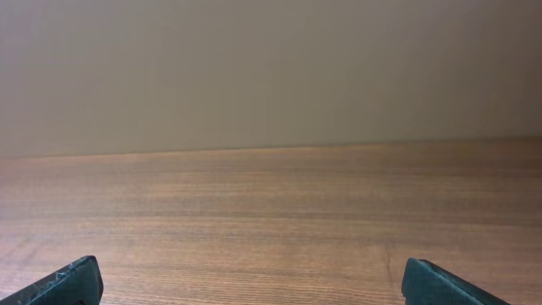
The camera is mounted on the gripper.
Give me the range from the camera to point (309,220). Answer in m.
0.415 m
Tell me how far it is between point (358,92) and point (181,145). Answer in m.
0.368 m
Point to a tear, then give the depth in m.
no tear in this image
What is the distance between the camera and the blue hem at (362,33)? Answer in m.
not in the image
